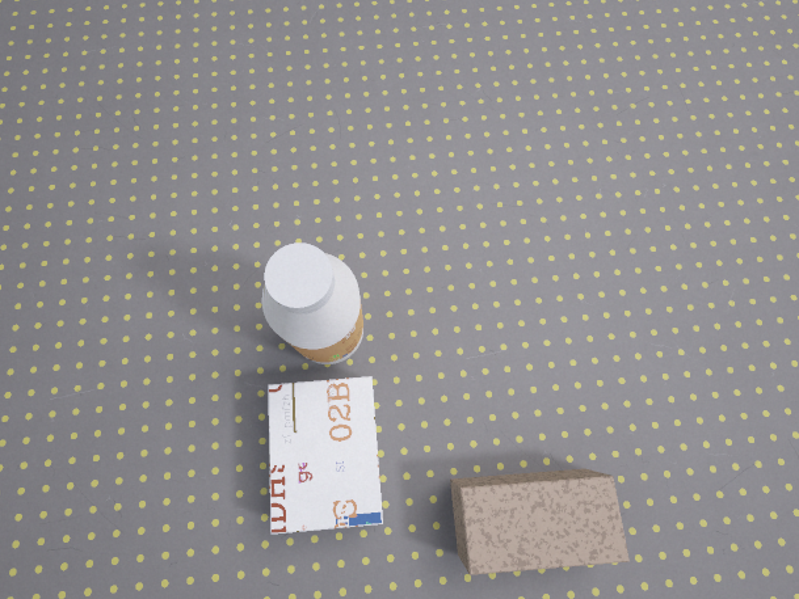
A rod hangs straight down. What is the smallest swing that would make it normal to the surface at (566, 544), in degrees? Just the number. 0
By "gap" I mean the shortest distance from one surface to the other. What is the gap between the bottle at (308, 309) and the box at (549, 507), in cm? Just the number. 10.5
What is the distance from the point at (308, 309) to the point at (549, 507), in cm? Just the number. 18.4
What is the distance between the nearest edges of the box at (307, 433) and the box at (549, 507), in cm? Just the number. 4.6
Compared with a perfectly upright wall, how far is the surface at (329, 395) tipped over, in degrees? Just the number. 90
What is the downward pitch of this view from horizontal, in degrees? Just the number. 76
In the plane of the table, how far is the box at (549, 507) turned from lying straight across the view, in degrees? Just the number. 5
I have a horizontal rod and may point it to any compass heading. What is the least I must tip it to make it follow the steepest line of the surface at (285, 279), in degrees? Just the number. 0
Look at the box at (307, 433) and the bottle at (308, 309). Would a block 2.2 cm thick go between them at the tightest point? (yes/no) no
